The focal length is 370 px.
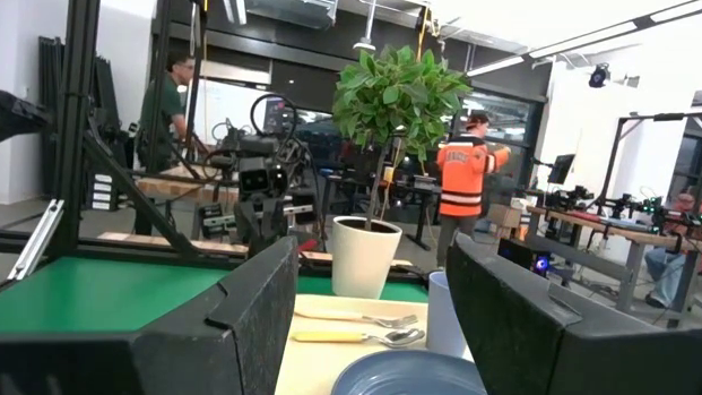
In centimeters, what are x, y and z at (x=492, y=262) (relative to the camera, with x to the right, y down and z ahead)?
(3.3, 1.5, 8.6)

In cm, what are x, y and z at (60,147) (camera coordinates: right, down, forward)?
(-50.8, -8.7, 62.9)

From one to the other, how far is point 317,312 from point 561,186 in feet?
13.85

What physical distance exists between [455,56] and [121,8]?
3.93m

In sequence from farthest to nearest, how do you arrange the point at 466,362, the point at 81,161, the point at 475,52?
the point at 475,52, the point at 81,161, the point at 466,362

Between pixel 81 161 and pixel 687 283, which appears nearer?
pixel 81 161

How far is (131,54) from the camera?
374.3 cm

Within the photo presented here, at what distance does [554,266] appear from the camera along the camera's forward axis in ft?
11.50

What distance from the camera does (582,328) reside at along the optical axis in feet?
0.19

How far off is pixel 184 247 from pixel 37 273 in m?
0.22

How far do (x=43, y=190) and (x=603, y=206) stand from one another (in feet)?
18.93

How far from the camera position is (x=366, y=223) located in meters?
0.67

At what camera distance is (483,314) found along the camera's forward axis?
0.08m

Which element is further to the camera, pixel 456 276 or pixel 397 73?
pixel 397 73

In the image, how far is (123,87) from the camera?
3767 mm

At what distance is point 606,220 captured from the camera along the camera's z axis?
3064mm

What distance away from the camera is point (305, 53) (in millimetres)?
4568

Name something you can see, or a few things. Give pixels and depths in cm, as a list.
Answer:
- table (603, 226): 283.6 cm
